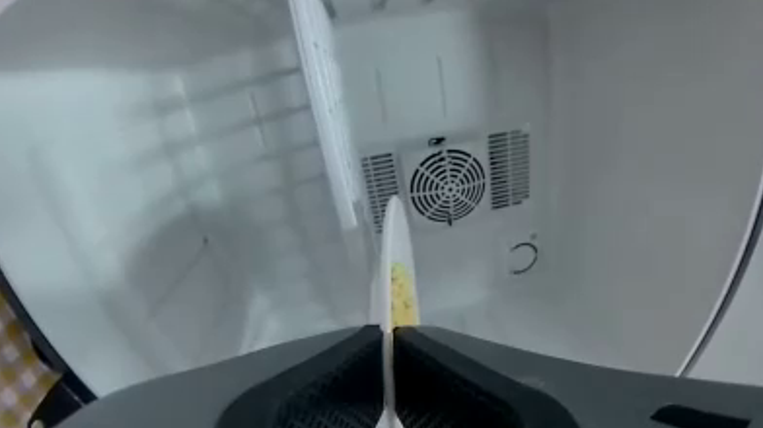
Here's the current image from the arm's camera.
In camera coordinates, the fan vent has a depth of 29.9 centimeters.
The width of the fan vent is 8.2 centimeters.
